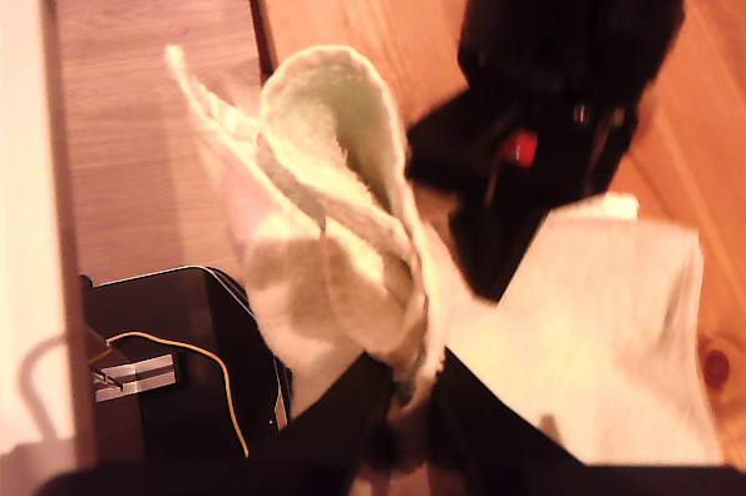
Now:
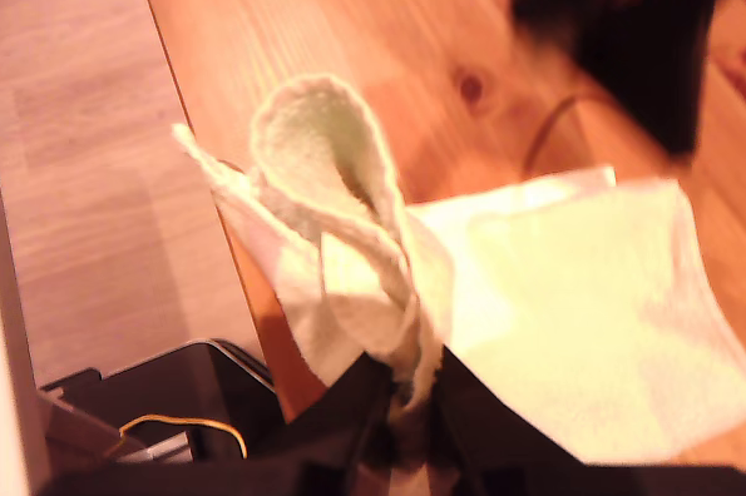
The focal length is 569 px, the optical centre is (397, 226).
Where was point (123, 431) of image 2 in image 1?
[109, 342]
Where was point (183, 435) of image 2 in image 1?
[169, 357]
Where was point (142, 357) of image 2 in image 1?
[134, 273]
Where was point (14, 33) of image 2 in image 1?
out of view
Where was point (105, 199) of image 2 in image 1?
[116, 108]
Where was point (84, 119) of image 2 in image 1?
[105, 21]
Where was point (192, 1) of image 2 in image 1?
out of view
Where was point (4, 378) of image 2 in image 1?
[58, 275]
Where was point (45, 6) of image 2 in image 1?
out of view
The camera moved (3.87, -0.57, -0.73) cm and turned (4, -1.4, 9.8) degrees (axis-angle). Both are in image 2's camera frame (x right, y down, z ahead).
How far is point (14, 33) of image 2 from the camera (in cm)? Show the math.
Same point in image 1: out of view, so can't triangulate
Depth by eye ≈ 127.3 cm
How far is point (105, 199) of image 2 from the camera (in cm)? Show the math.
Same point in image 1: (116, 108)
Lens distortion: small
Without the rotation = (116, 108) rotated by (-4, 1.4, -9.8) degrees = (123, 197)
Parallax in x = 123 - 105 = 18 px
Pixels from centre = 123 - 397 = -274 px
Depth = (focal length * move right - pixels from centre * move ahead) / parallax = (569 * 3.87 - (-274) * (-0.73)) / 18 = (2202.03 - 200.02) / 18 = 2002.01 / 18 = 111.2 cm
